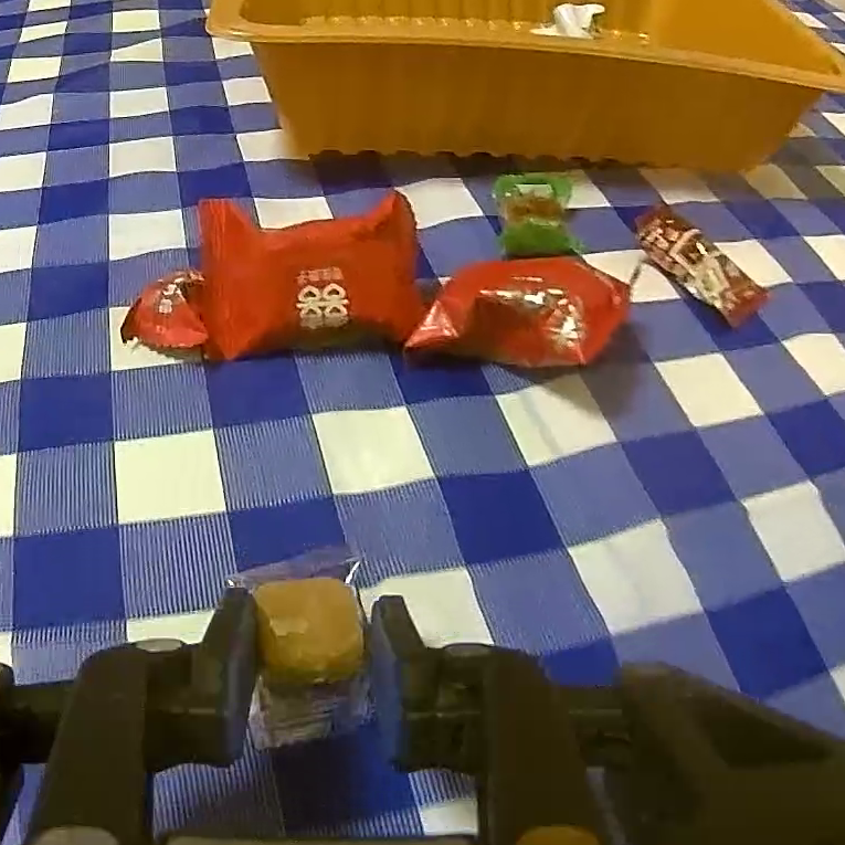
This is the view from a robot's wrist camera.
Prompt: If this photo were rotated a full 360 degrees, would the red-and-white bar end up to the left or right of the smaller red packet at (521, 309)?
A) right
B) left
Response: A)

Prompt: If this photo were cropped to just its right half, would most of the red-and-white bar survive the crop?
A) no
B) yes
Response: B)

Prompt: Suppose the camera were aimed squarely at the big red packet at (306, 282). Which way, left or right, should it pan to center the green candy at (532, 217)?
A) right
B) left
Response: A)

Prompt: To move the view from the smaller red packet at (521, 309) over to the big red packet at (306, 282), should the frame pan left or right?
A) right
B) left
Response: B)

